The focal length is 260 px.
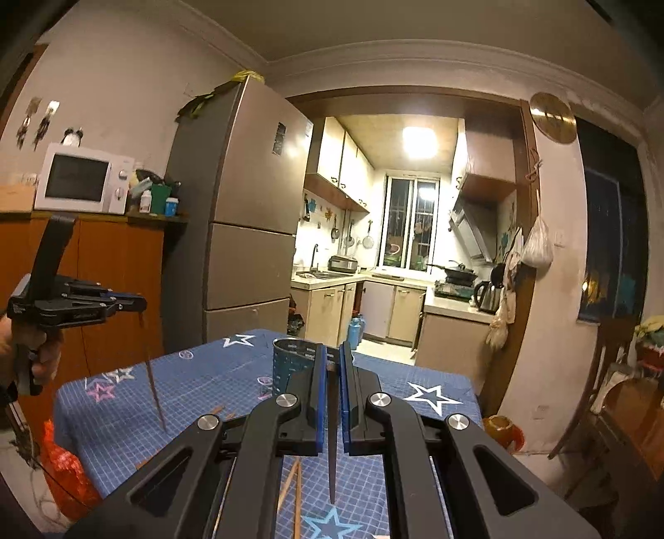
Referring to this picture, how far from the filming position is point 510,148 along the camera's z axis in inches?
46.91

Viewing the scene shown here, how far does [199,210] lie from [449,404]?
1.10m

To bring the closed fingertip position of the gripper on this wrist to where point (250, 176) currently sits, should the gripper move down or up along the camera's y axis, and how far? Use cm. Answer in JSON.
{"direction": "up", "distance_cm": 49.2}

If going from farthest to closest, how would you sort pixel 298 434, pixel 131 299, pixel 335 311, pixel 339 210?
1. pixel 339 210
2. pixel 335 311
3. pixel 131 299
4. pixel 298 434

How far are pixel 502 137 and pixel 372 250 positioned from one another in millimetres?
2444

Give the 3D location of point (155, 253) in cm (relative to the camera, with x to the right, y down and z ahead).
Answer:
(-74.0, -12.3, 89.7)

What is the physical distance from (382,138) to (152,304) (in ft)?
8.48

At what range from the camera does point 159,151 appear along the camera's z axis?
1.06 m

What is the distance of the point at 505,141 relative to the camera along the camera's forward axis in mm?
1198

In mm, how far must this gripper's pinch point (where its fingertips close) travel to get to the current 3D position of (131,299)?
252

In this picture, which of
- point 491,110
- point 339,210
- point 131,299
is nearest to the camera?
point 131,299

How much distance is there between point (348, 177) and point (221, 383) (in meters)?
2.45

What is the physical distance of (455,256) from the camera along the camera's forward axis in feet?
9.99

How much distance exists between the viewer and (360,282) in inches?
120.86

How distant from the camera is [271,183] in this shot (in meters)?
1.11

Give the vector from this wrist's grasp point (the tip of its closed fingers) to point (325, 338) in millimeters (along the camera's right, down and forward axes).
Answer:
(-45, 460, 2103)

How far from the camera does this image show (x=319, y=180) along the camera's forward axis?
213.5cm

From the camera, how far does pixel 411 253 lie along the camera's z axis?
3446 mm

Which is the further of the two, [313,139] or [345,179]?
[345,179]

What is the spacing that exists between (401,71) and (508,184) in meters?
1.00

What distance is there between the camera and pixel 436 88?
109.3cm

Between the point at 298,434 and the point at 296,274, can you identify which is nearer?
the point at 298,434

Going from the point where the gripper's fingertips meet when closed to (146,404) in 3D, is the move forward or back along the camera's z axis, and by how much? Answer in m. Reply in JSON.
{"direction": "forward", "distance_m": 0.225}

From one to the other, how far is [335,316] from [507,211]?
68.14 inches

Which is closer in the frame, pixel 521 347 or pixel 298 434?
pixel 298 434

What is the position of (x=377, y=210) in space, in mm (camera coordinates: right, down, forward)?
(652, -1017, 3456)

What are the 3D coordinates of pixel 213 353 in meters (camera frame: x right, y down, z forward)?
(-0.332, 0.199, 0.655)
